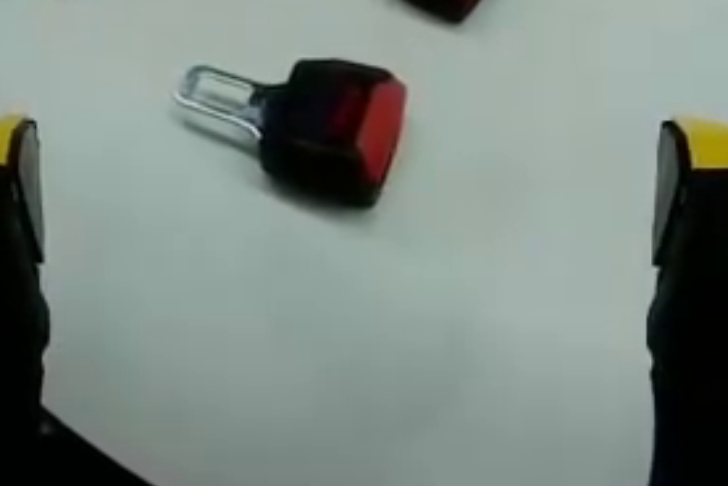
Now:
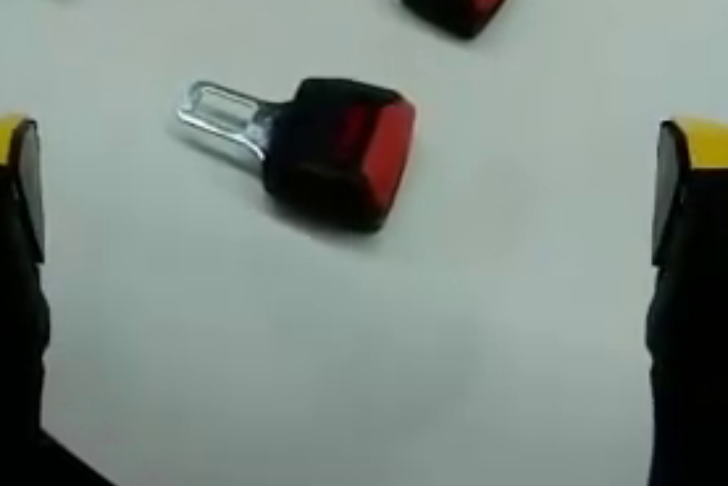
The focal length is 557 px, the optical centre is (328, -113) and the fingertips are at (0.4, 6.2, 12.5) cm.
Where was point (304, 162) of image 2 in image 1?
[300, 140]
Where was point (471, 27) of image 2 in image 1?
[459, 11]
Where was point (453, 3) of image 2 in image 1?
out of view
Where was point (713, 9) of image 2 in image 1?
out of view
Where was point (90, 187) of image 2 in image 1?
[91, 172]
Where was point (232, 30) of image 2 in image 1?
[225, 21]
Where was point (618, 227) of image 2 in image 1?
[616, 206]
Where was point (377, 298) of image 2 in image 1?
[372, 282]
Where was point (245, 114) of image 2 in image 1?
[241, 96]
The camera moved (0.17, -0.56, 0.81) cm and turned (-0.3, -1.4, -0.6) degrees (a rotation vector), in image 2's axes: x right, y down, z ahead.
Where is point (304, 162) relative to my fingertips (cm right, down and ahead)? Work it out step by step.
Same point in image 1: (300, 140)
Lens distortion: too large to triangulate
Depth ~ 16.9 cm
Right of the camera ~ -0.8 cm
Down from the camera ~ 9.2 cm
Offset = (right, down, depth) - fingertips = (-0.8, 9.2, 16.9) - (0.4, 6.2, 12.5) = (-1.2, 3.0, 4.4) cm
Between the fingers? no
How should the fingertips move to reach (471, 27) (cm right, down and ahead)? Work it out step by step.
Same point in image 1: (459, 11)
Lens distortion: small
Without the rotation = (459, 11) rotated by (0.3, 1.4, 0.6) degrees = (472, 10)
Parallax in y = 10 - 27 = -17 px
Pixels from centre = 10 - (-113) = 123 px
Depth = (focal length * move down - pixels from centre * move ahead) / parallax = (557 * (-0.56) - 123 * 0.81) / (-17) = (-311.92 - 99.63) / (-17) = -411.55 / (-17) = 24.2 cm
Right of the camera ~ 6.5 cm
Down from the camera ~ 6.4 cm
Offset = (right, down, depth) - fingertips = (6.5, 6.4, 24.2) - (0.4, 6.2, 12.5) = (6.1, 0.2, 11.7) cm
Between the fingers? no
